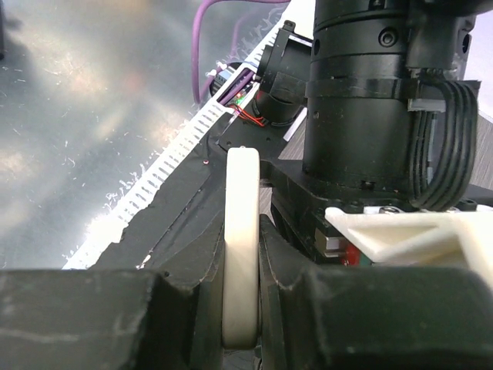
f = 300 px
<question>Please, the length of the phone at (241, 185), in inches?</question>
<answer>approx. 2.7 in</answer>
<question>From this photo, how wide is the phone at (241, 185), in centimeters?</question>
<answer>approx. 1.1 cm</answer>
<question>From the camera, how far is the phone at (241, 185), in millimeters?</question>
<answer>approx. 105 mm</answer>
